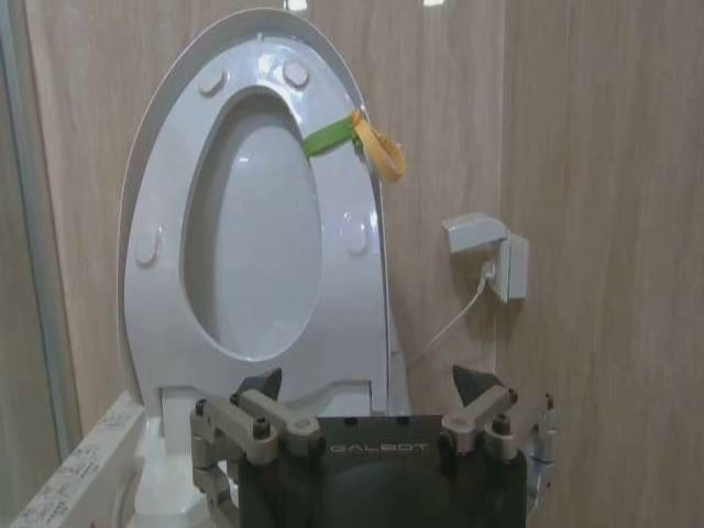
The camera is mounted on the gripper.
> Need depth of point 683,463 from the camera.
403 mm
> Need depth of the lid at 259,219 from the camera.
540 mm
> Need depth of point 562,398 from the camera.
643 mm
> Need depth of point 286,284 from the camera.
533 mm
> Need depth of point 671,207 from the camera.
408 mm
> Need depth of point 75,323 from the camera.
827 mm
